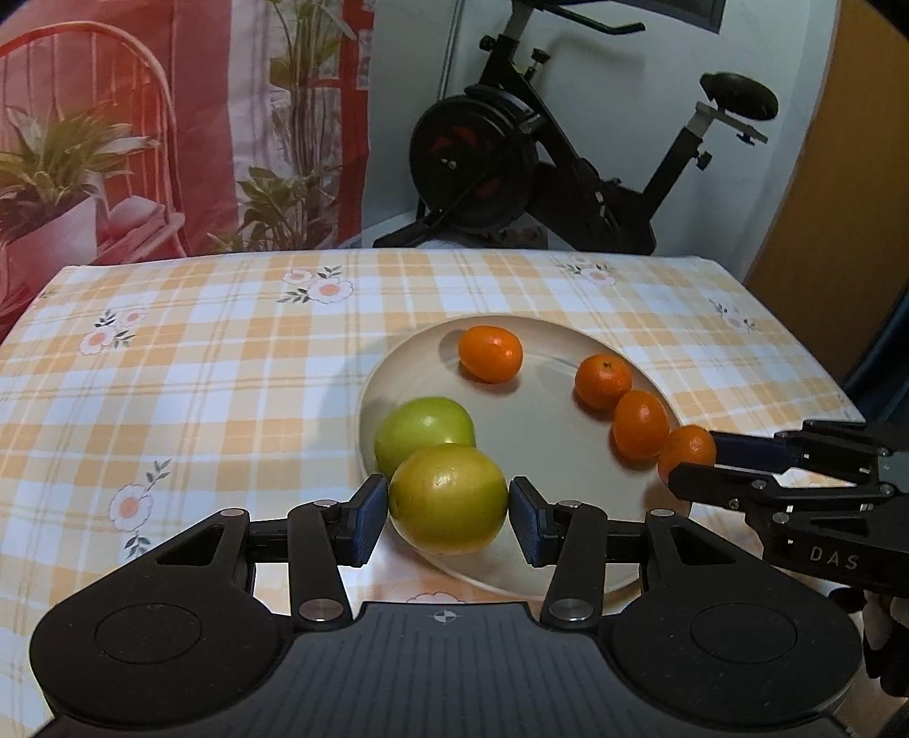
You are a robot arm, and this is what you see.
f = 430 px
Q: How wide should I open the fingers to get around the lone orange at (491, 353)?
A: It's about 4.1 cm across.
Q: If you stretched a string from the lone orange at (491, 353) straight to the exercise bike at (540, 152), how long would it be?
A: ~111.7 cm
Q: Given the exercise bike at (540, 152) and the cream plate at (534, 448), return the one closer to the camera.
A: The cream plate.
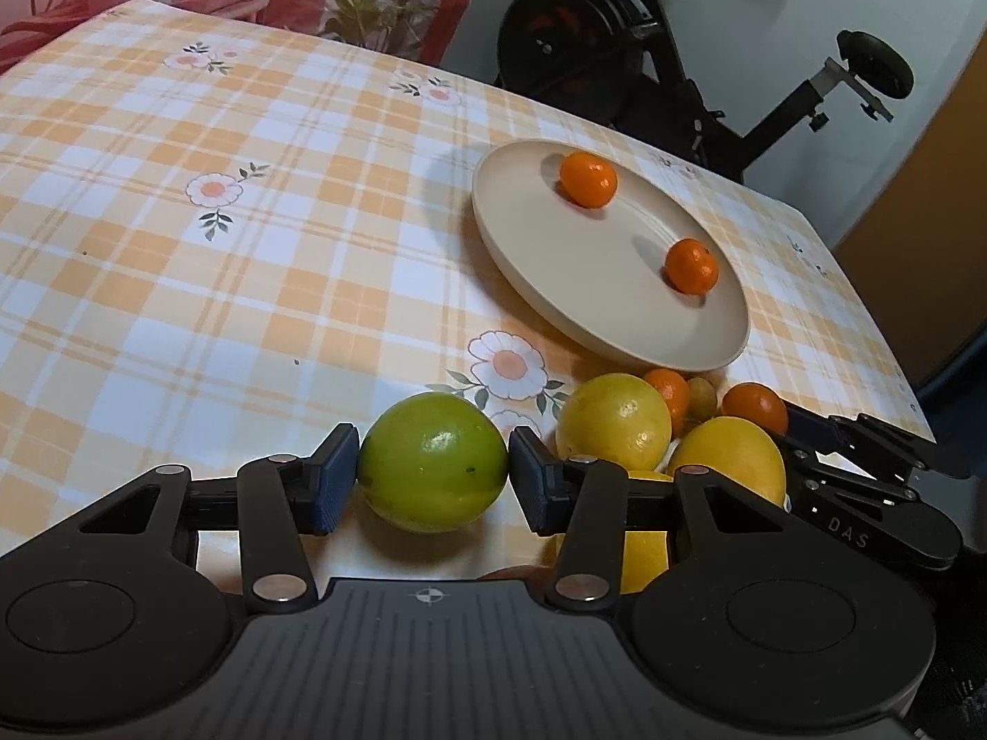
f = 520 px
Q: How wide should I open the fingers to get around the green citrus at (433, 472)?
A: It's about 4.2 cm across.
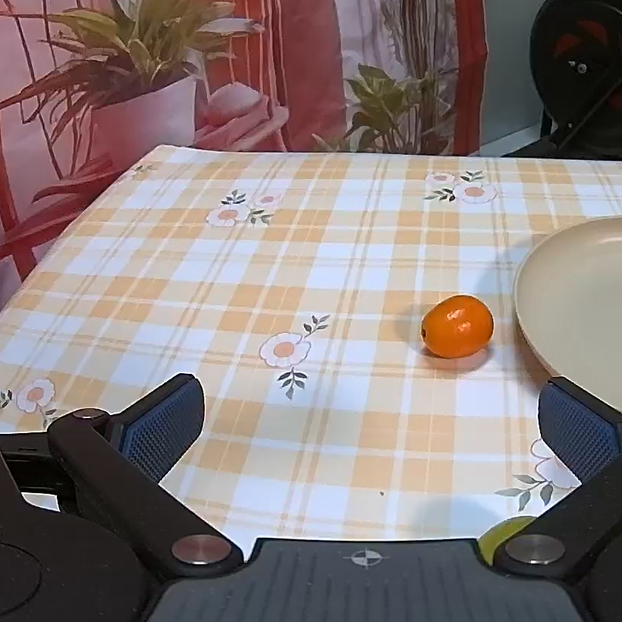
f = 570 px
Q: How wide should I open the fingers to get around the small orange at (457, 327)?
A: It's about 4.3 cm across.
